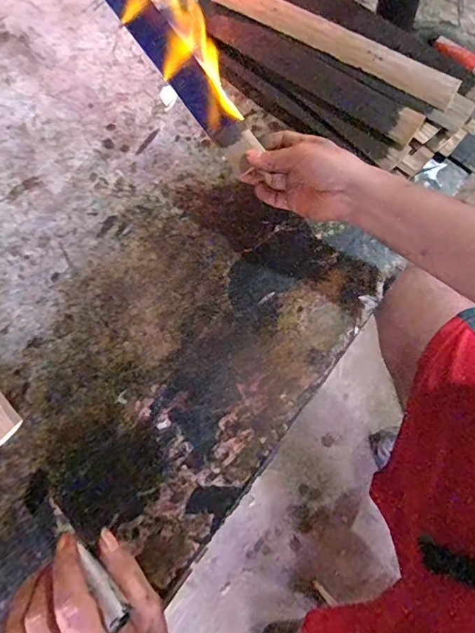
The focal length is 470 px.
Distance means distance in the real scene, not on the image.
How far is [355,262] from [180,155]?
0.821 ft

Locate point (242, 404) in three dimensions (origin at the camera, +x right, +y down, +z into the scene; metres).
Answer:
(0.006, 0.081, 0.465)

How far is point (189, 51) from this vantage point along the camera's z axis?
0.464 metres

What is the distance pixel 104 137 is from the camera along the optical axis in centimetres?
57.0

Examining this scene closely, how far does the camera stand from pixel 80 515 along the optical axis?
438 millimetres

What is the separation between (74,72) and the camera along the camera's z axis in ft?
1.992

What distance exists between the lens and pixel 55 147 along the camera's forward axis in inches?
22.63

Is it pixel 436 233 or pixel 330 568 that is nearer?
pixel 436 233

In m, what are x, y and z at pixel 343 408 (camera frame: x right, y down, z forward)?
(0.219, 0.180, 0.969)

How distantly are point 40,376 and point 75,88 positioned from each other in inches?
14.70

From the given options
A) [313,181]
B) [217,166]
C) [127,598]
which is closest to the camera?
[127,598]

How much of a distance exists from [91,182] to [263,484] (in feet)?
2.121

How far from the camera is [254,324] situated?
0.489 m

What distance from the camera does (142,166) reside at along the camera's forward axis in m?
0.559

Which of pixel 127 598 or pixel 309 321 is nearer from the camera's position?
pixel 127 598

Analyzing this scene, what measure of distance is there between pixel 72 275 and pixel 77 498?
219mm

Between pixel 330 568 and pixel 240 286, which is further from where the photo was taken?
pixel 330 568

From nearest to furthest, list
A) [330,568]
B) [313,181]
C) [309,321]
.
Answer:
[313,181]
[309,321]
[330,568]

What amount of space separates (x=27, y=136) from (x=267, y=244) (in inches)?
13.11

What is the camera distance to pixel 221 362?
0.481 m

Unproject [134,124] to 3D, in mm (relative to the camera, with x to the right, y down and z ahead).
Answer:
(-129, -244, 576)

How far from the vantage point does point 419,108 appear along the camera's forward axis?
0.506 meters

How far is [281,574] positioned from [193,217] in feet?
2.244
